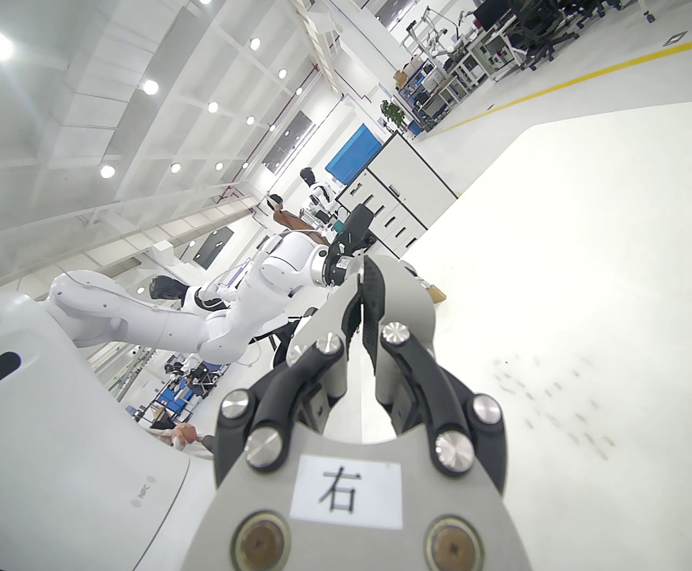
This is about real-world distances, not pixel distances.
Based on this photo, what's the distance between point (97, 512) and point (330, 351)?
=> 411 mm
Which of these is closer to the viewer: point (594, 28) or point (169, 113)?
=> point (594, 28)
Let me know the depth of point (330, 351).
=> 85 mm
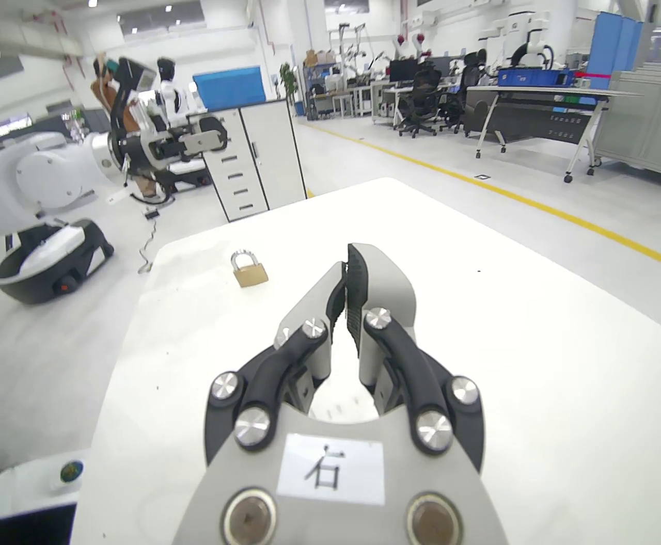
Based on this photo, what's the distance between point (488, 461) and the small brass padlock at (249, 271)?
=> 345 mm
Which of these is closer to the viewer: the small brass padlock at (249, 271) or point (387, 386)?
=> point (387, 386)
Let me know the depth of point (440, 304).
=> 297 mm
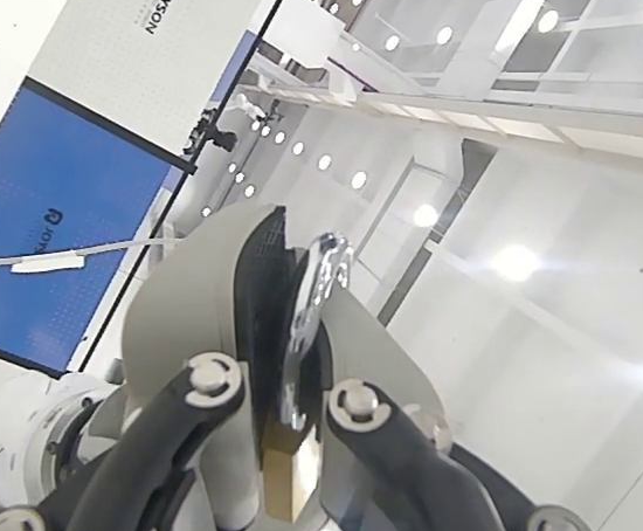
Based on this photo, what's the distance between the lock at (283, 476) and point (90, 68)?
=> 3063 mm
Which of these is closer to the viewer: point (113, 8) or the lock at (283, 476)?
=> the lock at (283, 476)
Let me know the depth of point (478, 75).
=> 5324 mm
